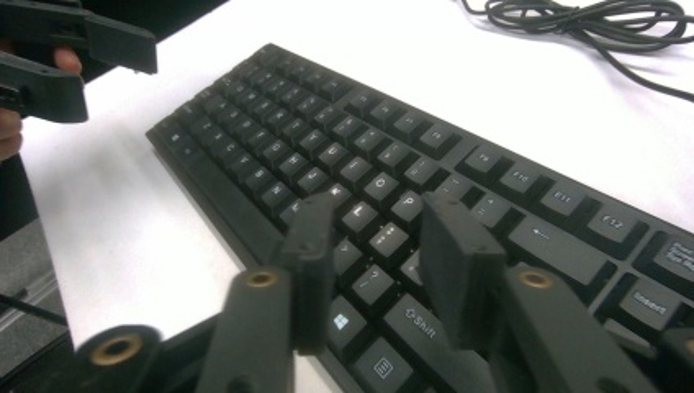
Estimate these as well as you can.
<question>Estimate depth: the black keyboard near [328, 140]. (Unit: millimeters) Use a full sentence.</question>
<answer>The depth of the black keyboard near [328, 140] is 207 millimetres.</answer>
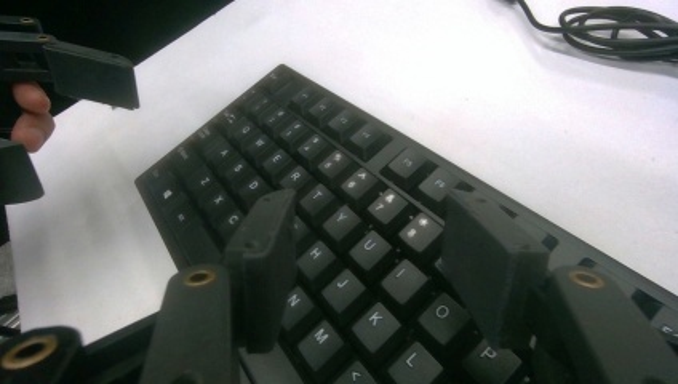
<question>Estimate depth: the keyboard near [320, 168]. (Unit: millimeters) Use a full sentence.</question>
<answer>The depth of the keyboard near [320, 168] is 173 millimetres.</answer>
